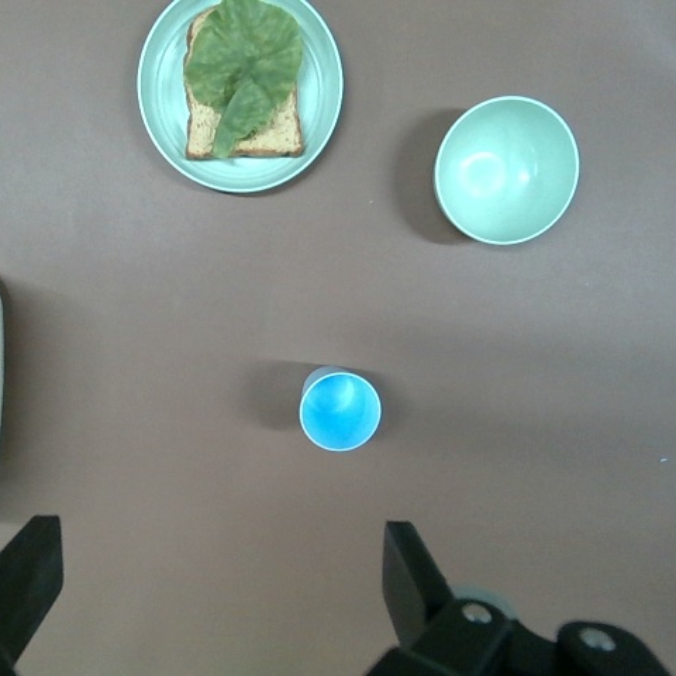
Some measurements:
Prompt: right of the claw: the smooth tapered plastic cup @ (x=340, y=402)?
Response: Yes.

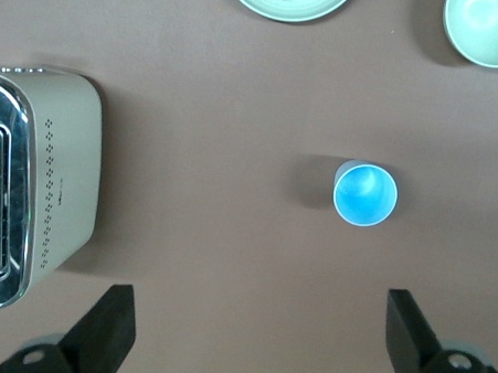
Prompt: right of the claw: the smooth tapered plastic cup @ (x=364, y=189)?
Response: Yes.

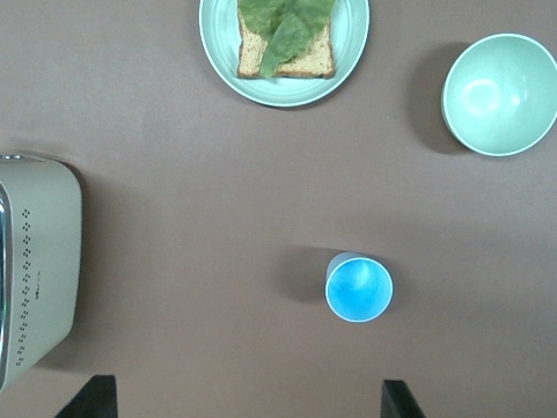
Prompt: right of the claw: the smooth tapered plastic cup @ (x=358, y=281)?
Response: Yes.

